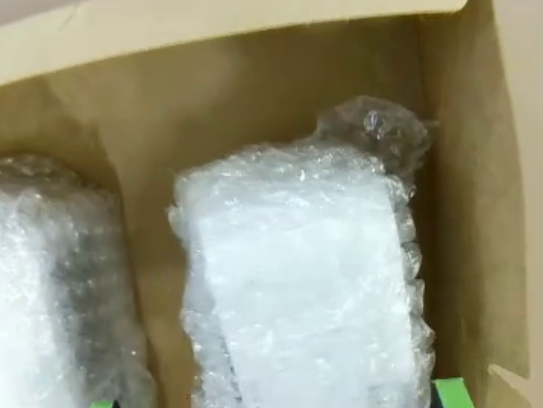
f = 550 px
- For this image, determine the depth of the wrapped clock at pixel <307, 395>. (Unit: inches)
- Depth: 5.5 in.
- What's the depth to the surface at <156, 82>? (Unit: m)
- 0.197 m from the camera.
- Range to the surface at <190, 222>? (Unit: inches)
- The surface at <190, 222> sits about 5.2 in away.
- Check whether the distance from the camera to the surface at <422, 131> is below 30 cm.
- Yes
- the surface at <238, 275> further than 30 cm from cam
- No
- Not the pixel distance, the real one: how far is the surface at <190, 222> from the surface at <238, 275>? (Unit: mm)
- 17 mm or so.
